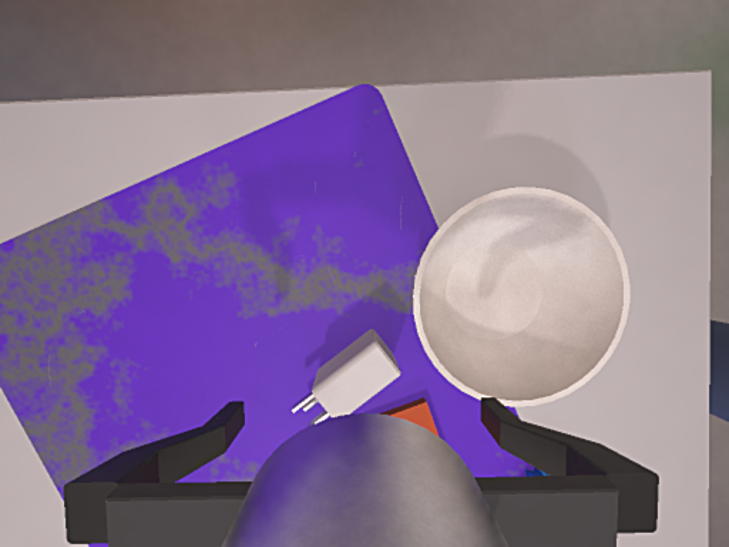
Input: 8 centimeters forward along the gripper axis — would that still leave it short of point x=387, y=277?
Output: no
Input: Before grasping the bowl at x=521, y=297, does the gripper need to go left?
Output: no
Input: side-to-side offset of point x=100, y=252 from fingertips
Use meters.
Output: left by 0.148 meters
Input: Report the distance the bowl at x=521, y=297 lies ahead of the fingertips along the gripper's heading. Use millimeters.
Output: 53 millimeters
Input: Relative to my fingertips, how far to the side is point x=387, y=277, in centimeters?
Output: right by 1.5 centimeters
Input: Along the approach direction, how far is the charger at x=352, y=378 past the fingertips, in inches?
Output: 0.9 inches
